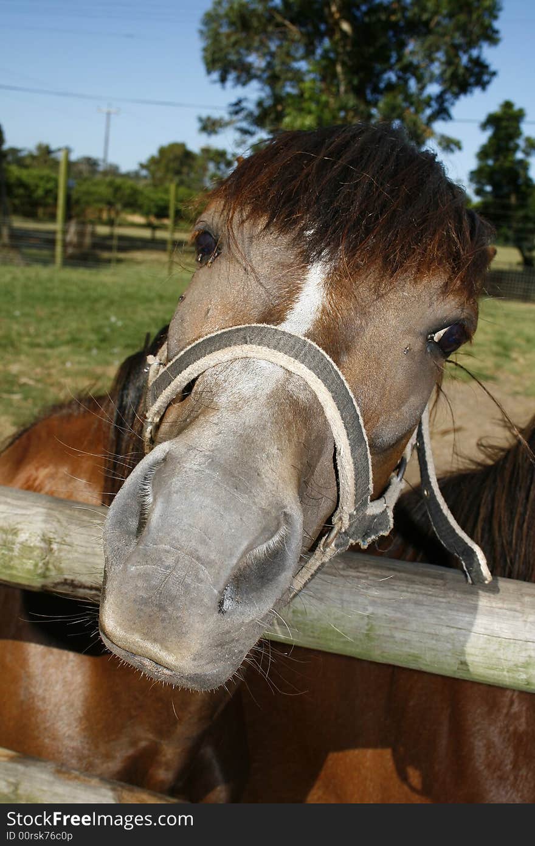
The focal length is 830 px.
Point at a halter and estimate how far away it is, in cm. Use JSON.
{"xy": [346, 438], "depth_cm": 66.3}
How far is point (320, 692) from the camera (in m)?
0.922
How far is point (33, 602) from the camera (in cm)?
91.6
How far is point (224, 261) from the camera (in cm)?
74.6
